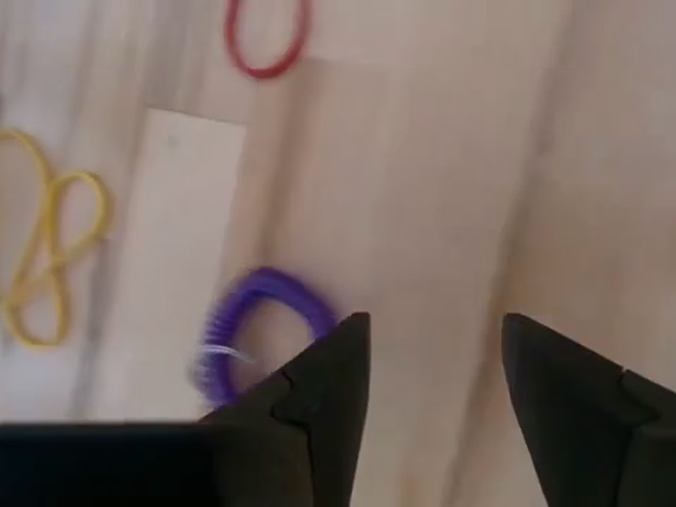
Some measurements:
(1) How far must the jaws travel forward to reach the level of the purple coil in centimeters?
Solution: Still 4 cm.
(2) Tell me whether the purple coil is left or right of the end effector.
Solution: left
